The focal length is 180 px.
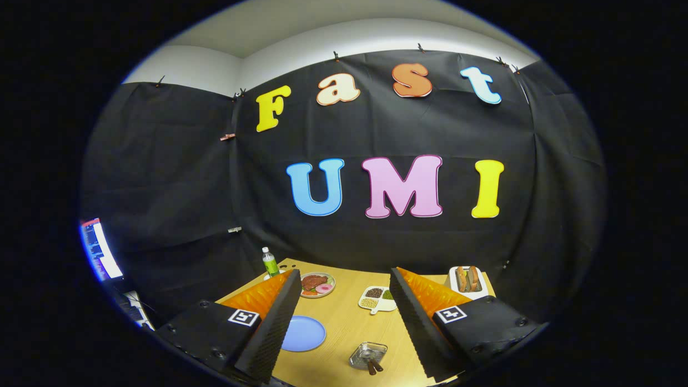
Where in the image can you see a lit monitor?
(100, 250)

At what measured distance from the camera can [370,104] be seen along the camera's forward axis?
76.9cm

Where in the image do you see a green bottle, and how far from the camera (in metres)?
[270, 263], 0.775 metres

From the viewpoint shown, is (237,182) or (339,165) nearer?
(339,165)

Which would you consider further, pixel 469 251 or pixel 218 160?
pixel 218 160

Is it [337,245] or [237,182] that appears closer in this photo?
[337,245]

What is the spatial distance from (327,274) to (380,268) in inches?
10.72

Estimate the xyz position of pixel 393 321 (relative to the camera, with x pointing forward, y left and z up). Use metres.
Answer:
(0.456, -0.171, -0.498)

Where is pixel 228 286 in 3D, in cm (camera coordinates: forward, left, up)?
(90.8, 80.7, -72.5)

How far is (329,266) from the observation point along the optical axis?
3.063ft

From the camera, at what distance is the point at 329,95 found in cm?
83.7

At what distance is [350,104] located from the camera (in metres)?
0.804

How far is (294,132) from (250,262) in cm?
107.3

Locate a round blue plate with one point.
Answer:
[302,333]

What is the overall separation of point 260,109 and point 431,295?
4.388 feet

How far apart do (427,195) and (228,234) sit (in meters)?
1.231

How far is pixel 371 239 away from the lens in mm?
847

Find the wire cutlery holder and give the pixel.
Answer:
(368, 354)

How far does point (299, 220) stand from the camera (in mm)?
983

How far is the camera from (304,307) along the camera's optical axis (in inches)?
22.86

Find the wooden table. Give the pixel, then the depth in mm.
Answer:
(347,321), 486 mm

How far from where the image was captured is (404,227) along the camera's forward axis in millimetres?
784
